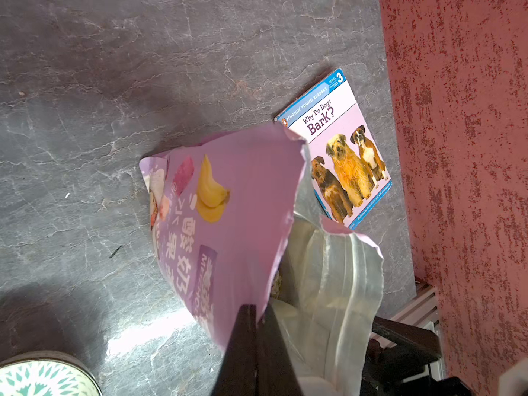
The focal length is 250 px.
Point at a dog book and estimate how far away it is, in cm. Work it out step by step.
Position in the image: (349, 171)
Edge pixels: (307, 91), (370, 210)
Size in the image = sqrt((370 - 307)^2 + (210 - 91)^2) = 135 px
Physical size ≈ 22.7 cm
Distance = focal length * physical size / size in the image = 250 * 22.7 / 135 = 42.0 cm
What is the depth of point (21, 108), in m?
0.233
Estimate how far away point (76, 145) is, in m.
0.253
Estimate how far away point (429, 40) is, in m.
0.506
